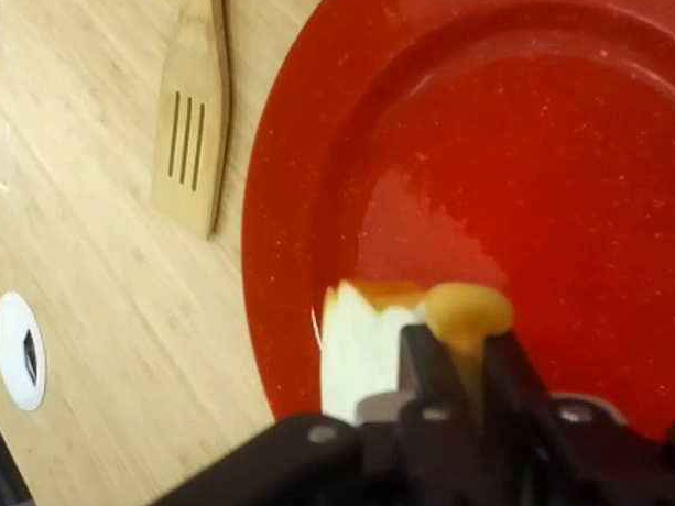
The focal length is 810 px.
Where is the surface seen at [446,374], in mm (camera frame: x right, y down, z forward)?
(20, 22, 145)

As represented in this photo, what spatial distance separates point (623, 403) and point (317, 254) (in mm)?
149

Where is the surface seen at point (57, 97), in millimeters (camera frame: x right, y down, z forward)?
(-190, -106, 550)

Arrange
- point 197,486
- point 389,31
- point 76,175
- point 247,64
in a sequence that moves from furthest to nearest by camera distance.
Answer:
point 76,175, point 247,64, point 389,31, point 197,486

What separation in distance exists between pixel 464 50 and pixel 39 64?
376mm

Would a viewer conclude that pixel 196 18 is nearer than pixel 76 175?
Yes

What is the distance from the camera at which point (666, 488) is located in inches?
3.96

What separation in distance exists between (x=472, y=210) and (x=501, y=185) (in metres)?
0.016

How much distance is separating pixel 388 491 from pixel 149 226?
387 millimetres

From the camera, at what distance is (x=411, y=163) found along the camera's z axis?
1.045 feet

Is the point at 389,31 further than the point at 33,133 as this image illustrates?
No

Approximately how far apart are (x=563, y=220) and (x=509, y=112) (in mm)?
42

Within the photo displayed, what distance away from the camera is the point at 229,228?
1.396 ft

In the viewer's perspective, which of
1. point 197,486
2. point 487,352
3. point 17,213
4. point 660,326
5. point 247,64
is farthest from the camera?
point 17,213

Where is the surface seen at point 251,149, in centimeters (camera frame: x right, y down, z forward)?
(-3.9, -4.7, 36.8)

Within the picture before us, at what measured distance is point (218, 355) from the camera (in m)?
0.445

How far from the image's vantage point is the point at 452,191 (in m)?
0.306

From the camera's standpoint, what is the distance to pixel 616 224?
258 millimetres

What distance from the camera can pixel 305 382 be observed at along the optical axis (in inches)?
14.53

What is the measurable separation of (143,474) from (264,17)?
0.308 metres

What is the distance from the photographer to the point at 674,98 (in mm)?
234

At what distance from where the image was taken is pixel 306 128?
0.345 meters
